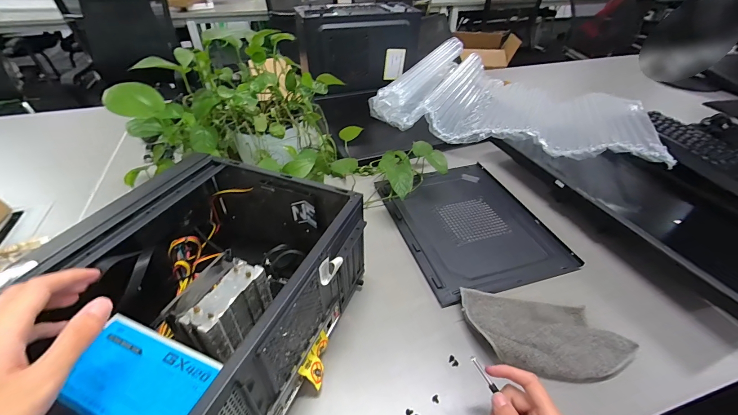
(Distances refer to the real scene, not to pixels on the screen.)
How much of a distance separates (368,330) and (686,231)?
0.79 m

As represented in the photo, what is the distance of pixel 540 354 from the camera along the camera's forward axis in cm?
43.0

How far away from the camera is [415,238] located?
620 millimetres

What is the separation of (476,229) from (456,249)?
0.07 metres

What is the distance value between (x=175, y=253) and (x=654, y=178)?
35.94 inches

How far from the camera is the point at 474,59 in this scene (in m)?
1.09

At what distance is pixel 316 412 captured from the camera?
0.40m

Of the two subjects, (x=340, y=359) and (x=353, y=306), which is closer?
(x=340, y=359)

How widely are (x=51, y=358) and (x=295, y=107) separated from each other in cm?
56.0

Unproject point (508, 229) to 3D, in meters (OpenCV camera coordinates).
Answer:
(0.266, 0.042, 0.640)

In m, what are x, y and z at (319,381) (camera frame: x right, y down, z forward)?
(-0.060, 0.212, 0.408)

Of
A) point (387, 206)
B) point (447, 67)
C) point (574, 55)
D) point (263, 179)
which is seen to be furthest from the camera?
point (574, 55)

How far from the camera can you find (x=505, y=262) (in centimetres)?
58.5

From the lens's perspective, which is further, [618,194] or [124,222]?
[618,194]

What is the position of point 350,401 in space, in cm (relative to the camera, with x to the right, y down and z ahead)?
(-2.2, 23.8, 41.2)

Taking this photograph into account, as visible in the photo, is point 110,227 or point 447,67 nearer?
point 110,227

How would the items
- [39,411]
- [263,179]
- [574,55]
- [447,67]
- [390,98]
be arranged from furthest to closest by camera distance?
[574,55] → [447,67] → [390,98] → [263,179] → [39,411]

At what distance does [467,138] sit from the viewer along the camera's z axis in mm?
831

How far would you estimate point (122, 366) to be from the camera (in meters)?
0.28

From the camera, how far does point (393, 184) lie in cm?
62.1

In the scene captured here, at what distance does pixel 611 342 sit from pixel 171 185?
0.64 meters

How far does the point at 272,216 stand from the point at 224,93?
0.23 m

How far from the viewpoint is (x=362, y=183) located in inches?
30.46
